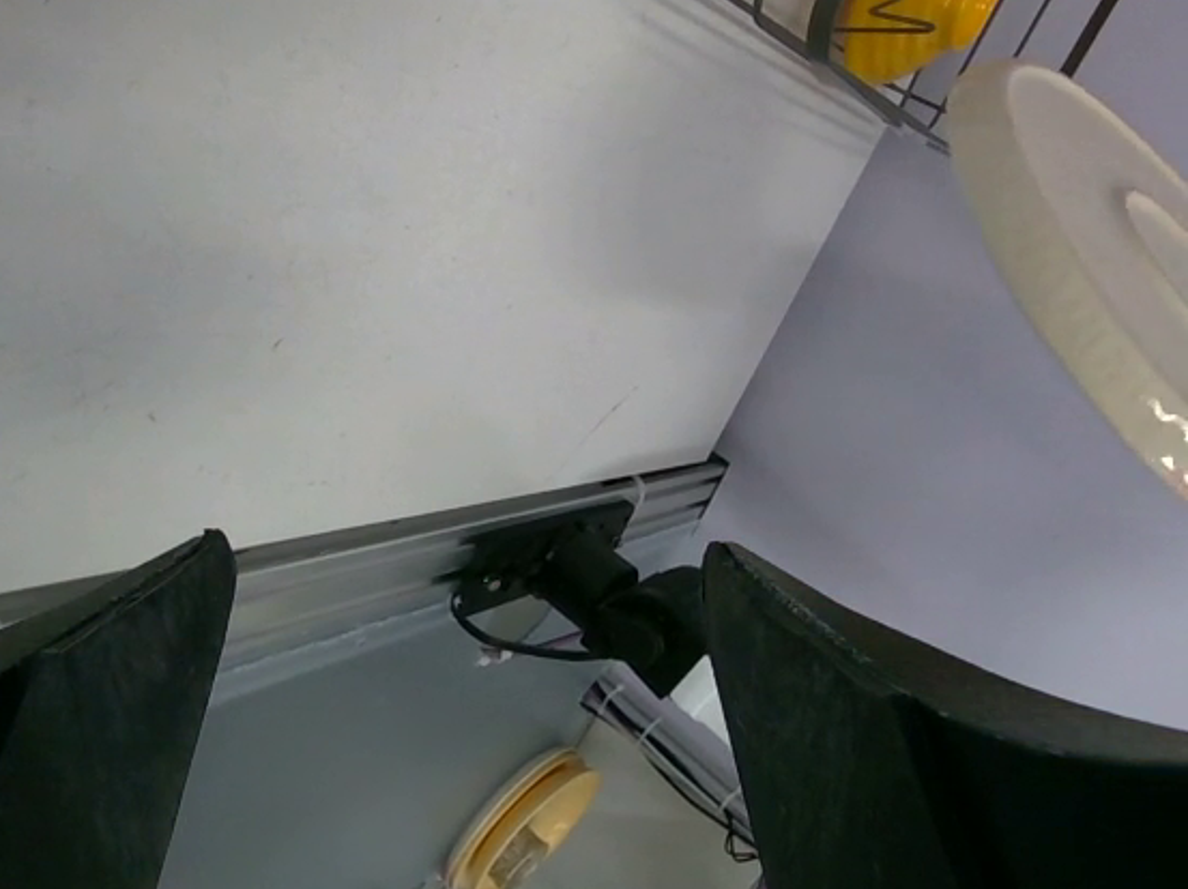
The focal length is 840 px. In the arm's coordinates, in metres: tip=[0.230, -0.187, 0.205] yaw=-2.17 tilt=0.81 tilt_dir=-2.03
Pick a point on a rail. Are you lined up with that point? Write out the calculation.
Rail: pixel (394, 557)
Going straight down, the gripper lands at: (7, 186)
Offset right in the image ~ 0.122 m
Offset up in the image ~ -0.285 m
Image right, in the arm's axes = (cos(yaw), sin(yaw)) = (cos(-2.17), sin(-2.17)) = (-0.564, -0.826)
Image up, in the arm's axes = (-sin(yaw), cos(yaw)) = (0.826, -0.564)
Move = offset right * image right + offset up * image up = 0.122 * (-0.564, -0.826) + (-0.285) * (0.826, -0.564) = (-0.304, 0.060) m
New position = tip + move = (0.230, -0.187) + (-0.304, 0.060) = (-0.074, -0.127) m
Distance to move = sqrt((-0.304)**2 + 0.060**2) = 0.310 m
Lined up (within 0.02 m)? 0.310 >= 0.02, so no
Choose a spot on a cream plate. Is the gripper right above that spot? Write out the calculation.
Cream plate: pixel (1081, 235)
Going straight down, the gripper lands at: (7, 186)
Offset right in the image ~ 0.223 m
Offset up in the image ~ -0.011 m
Image right, in the arm's axes = (cos(yaw), sin(yaw)) = (cos(-2.17), sin(-2.17)) = (-0.564, -0.826)
Image up, in the arm's axes = (-sin(yaw), cos(yaw)) = (0.826, -0.564)
Move = offset right * image right + offset up * image up = 0.223 * (-0.564, -0.826) + (-0.011) * (0.826, -0.564) = (-0.135, -0.178) m
New position = tip + move = (0.230, -0.187) + (-0.135, -0.178) = (0.095, -0.365) m
Distance to move = sqrt((-0.135)**2 + (-0.178)**2) = 0.223 m
Lined up (within 0.02 m)? 0.223 >= 0.02, so no
